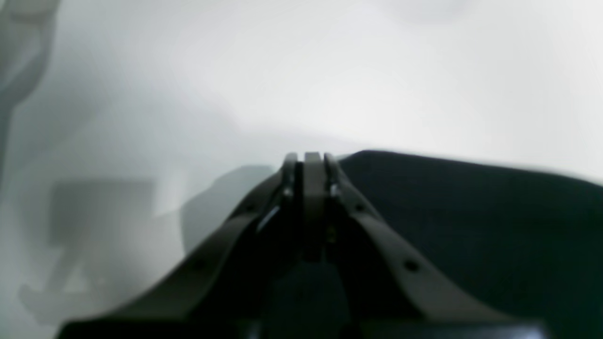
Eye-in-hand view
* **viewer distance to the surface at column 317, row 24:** 17.4cm
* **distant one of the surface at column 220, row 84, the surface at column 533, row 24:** the surface at column 533, row 24
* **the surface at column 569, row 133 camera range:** 20.5cm
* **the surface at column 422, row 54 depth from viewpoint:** 18.4cm
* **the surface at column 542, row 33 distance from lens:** 19.9cm
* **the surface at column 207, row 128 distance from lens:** 16.4cm
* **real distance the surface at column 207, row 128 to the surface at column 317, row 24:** 10.2cm
